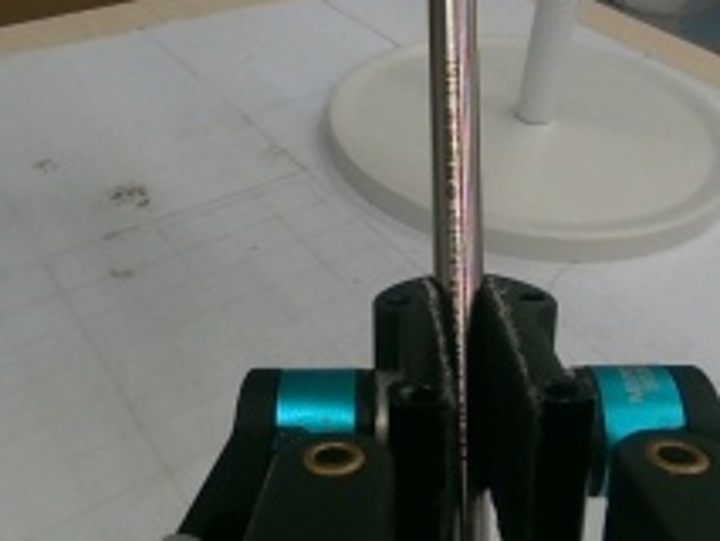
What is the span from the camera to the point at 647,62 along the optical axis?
44.3 cm

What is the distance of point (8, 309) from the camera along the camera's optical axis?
279 mm

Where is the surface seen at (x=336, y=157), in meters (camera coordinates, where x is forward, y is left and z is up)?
(0.362, 0.011, 0.055)

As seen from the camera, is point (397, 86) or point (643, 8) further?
point (643, 8)

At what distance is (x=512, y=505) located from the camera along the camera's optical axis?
8.3cm

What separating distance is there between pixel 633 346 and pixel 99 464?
0.191m

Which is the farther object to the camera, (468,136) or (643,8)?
(643,8)

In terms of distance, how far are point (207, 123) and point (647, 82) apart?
247 millimetres

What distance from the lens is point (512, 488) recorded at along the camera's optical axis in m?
0.083

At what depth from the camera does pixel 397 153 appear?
35.2 cm

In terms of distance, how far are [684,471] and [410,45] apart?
1.368ft

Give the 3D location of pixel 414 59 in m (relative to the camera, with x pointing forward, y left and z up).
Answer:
(0.435, -0.032, 0.123)

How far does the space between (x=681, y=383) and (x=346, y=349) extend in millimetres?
190

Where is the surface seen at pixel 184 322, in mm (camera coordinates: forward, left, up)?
(276, 65, -20)

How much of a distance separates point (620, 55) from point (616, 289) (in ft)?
0.705

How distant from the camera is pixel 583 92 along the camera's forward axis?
407 millimetres

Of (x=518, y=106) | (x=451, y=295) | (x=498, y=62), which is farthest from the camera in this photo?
(x=498, y=62)

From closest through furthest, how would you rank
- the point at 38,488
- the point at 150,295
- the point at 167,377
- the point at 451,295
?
the point at 451,295 → the point at 38,488 → the point at 167,377 → the point at 150,295

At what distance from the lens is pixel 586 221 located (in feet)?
1.026

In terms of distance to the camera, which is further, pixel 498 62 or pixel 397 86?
pixel 498 62

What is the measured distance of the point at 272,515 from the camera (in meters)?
0.060

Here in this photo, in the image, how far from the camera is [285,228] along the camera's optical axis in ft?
1.061

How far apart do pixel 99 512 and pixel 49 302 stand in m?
0.100
